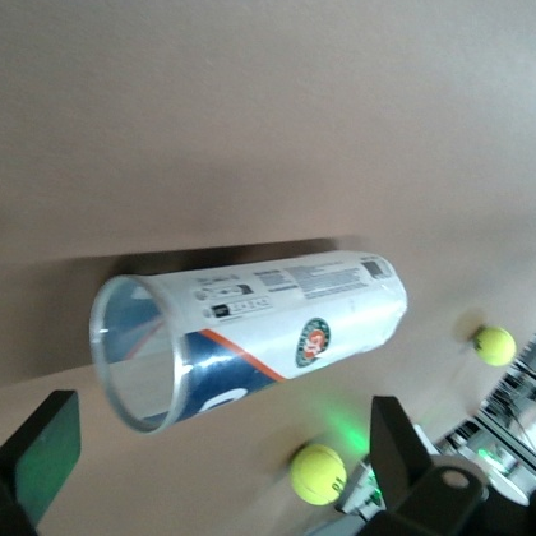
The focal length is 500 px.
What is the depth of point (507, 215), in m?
0.623
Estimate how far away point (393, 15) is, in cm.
28.3
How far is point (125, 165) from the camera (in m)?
0.224
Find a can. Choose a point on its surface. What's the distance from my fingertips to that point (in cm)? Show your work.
Where the fingertips would meet: at (225, 422), depth ≈ 16.4 cm
Can: at (192, 341), depth ≈ 22.5 cm
Ahead = object depth - fingertip depth = 22.5 - 16.4 = 6.1 cm
Right of the fingertips ≈ -1.9 cm
Down from the fingertips ≈ -1.4 cm
Straight-line distance = √(ahead² + right² + down²) = √(6.1² + (-1.9)² + (-1.4)²) = 6.5 cm
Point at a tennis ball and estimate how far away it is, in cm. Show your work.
Location: (317, 471)
Opposite edges: (291, 474), (346, 474)
Size in the image = 346 - 291 = 55 px
Real size ≈ 6.8 cm
Depth = focal length · real size / size in the image = 500 · 6.8 / 55 = 61.8 cm
